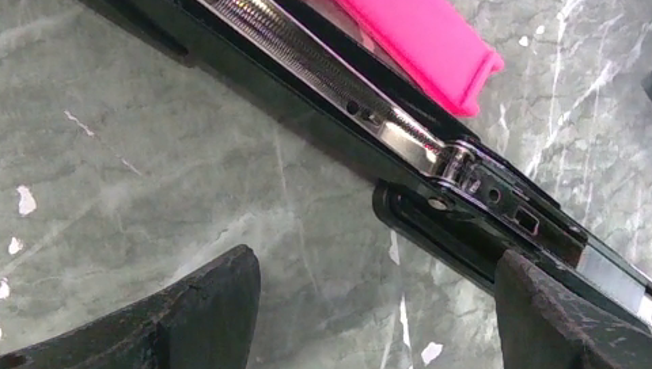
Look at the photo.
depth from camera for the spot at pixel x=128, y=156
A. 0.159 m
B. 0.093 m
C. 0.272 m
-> A
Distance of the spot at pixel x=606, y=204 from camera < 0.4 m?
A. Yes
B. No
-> A
